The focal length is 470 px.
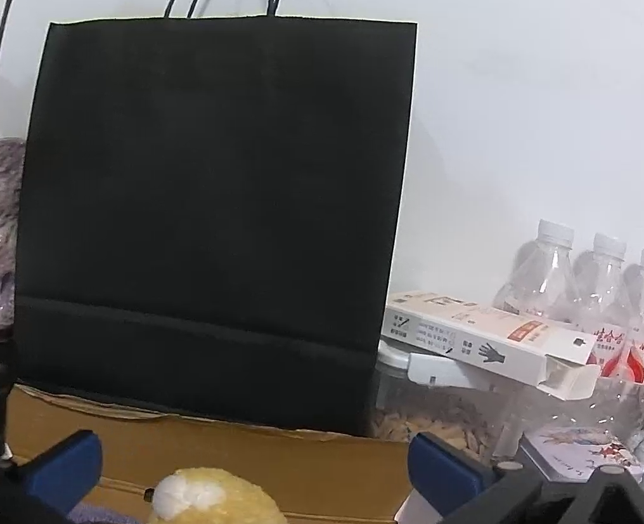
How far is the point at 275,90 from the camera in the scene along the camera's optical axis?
0.866 feet

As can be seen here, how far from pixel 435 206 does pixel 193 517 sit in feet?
1.05

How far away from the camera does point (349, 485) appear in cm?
28.8

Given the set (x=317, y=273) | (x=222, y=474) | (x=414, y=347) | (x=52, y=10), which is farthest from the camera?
(x=52, y=10)

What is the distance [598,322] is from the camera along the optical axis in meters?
0.36

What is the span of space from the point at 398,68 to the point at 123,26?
6.98 inches

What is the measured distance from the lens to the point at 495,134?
0.38 meters

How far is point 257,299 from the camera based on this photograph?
0.925 ft

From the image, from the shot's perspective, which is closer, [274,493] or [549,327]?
[274,493]

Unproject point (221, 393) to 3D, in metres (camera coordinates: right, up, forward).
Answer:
(-0.064, -0.084, 0.290)

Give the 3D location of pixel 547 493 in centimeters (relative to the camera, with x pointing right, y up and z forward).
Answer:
(4.7, -4.4, 7.9)

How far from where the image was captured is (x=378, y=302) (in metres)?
0.27

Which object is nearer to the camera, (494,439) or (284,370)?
(284,370)

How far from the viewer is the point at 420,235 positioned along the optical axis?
1.299ft

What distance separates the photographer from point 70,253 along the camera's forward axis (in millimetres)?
281

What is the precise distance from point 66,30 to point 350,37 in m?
0.19

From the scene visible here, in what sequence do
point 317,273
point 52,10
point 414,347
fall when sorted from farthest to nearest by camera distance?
point 52,10 → point 414,347 → point 317,273

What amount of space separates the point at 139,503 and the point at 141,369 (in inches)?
3.70

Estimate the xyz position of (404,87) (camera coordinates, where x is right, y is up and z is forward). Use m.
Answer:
(0.048, 0.099, 0.252)

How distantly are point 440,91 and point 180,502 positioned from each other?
1.179 feet

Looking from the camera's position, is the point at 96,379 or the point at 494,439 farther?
the point at 494,439

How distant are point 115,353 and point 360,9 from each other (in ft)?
1.10

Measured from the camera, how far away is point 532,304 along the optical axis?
14.74 inches
